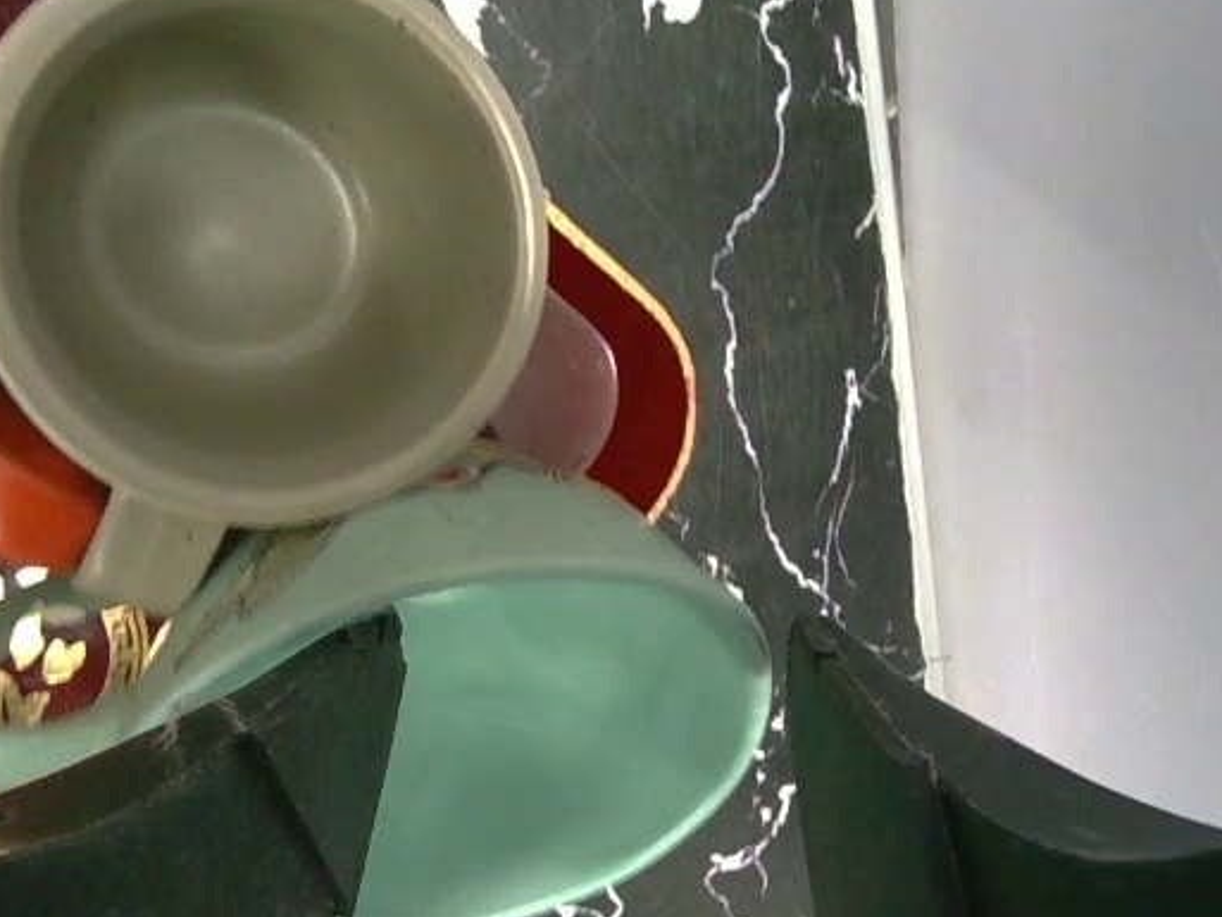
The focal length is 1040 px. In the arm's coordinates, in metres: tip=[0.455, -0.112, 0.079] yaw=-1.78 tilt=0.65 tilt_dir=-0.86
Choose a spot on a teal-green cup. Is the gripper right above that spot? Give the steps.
Teal-green cup: pixel (584, 699)
Where the gripper would land: (458, 496)
Gap right in the image ≈ 0.007 m
Gap up in the image ≈ -0.022 m
Image right, in the arm's axes = (cos(yaw), sin(yaw)) = (cos(-1.78), sin(-1.78)) = (-0.208, -0.978)
Image up, in the arm's axes = (-sin(yaw), cos(yaw)) = (0.978, -0.208)
Move = gap right × image right + gap up × image up = 0.007 × (-0.208, -0.978) + (-0.022) × (0.978, -0.208) = (-0.023, -0.002) m
New position = tip + move = (0.455, -0.112) + (-0.023, -0.002) = (0.432, -0.114) m
Length of the move = √((-0.023)² + (-0.002)²) = 0.023 m
Lined up (within 0.02 m)? 0.023 ≥ 0.02, so no
